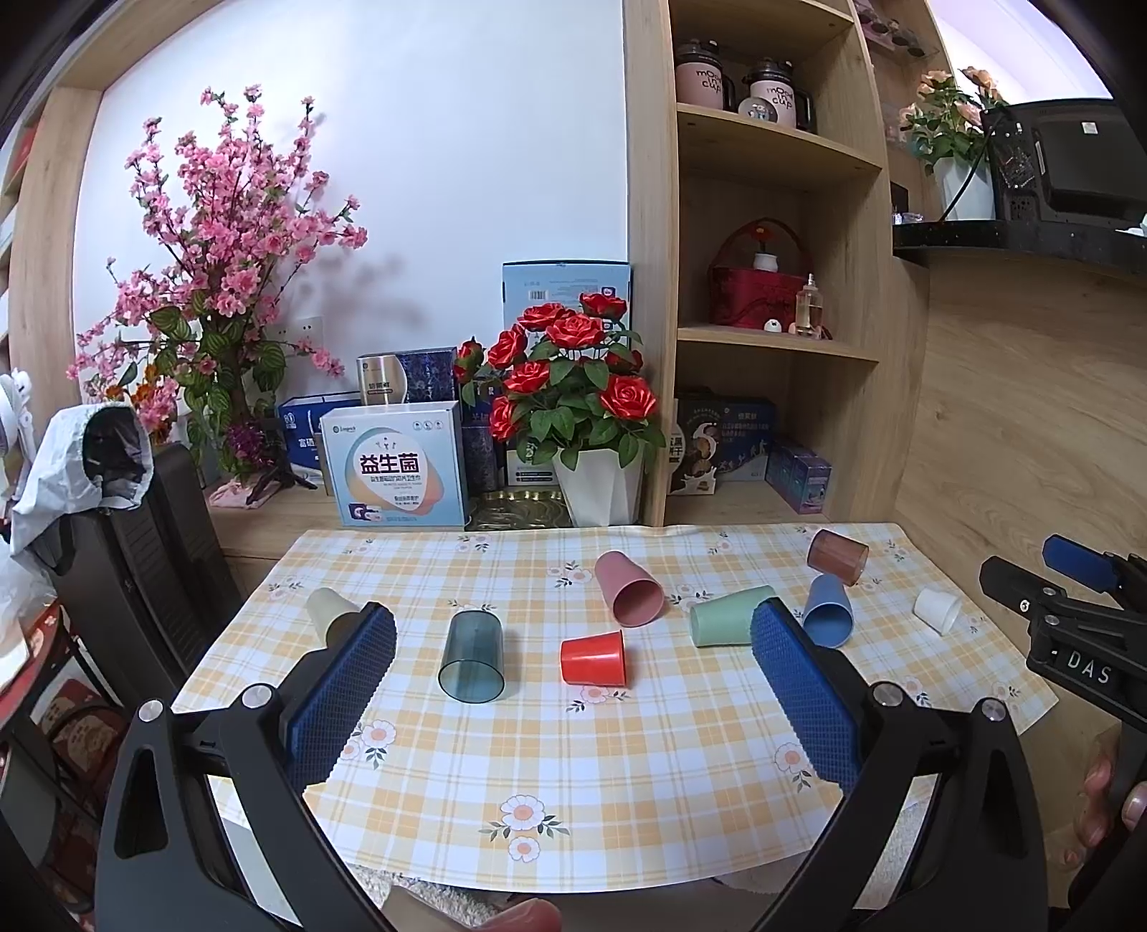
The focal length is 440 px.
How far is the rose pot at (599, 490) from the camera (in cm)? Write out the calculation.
Actual span ≈ 13.3 cm
Edges: (563, 492), (640, 484)
Apparent span = √((640 - 563)² + (492 - 484)²) = 77 px
Depth = focal length × actual span / apparent span = 440 × 13.3 / 77 = 76.0 cm
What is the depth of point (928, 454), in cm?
64.3
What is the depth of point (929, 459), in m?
0.641
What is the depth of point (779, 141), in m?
0.523
